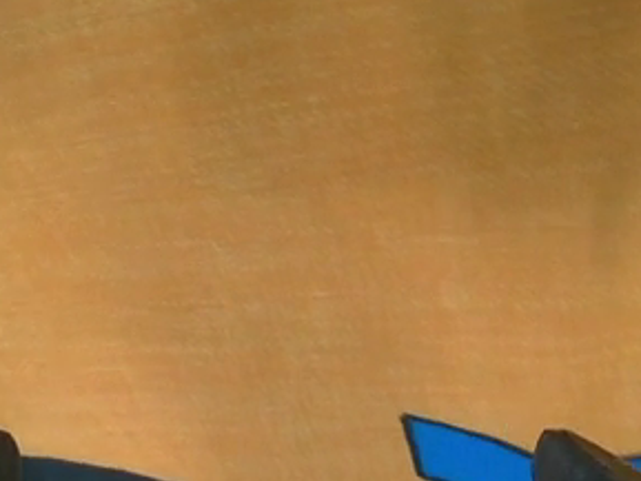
How far away from the viewer does the spot at (229, 85) sit? (in cm) Number only.
Answer: 18.6
Would you say the spot at (227, 442) or the spot at (296, 142) is farther from the camera?
Answer: spot at (227, 442)
How far does the spot at (571, 244) lie from the point of view of this shot? (in cm) Number only.
Answer: 18.7
distance from camera to the spot at (635, 428)? (in cm) Number only.
Answer: 21.0
How far does the camera sit from the spot at (491, 309)? (in cm) Number only.
Answer: 20.0
